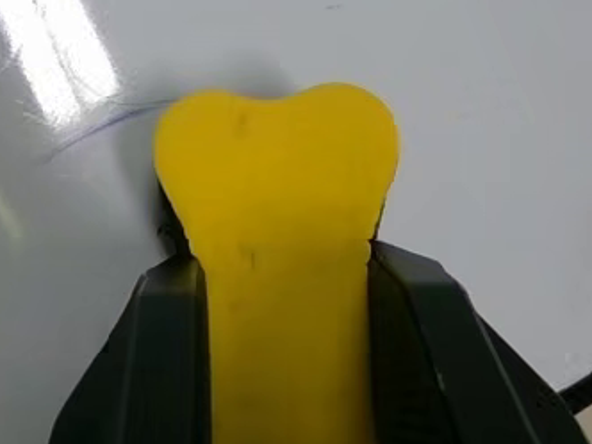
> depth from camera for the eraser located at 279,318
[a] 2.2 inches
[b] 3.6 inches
[b] 3.6 inches
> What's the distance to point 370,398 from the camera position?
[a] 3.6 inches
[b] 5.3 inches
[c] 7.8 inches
[a] 3.6 inches
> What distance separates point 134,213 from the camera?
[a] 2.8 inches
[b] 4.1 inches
[b] 4.1 inches
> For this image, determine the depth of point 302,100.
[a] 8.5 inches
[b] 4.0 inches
[b] 4.0 inches
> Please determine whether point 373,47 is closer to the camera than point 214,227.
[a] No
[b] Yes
[a] No
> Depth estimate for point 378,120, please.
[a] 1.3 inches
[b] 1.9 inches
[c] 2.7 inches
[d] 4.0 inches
[d] 4.0 inches
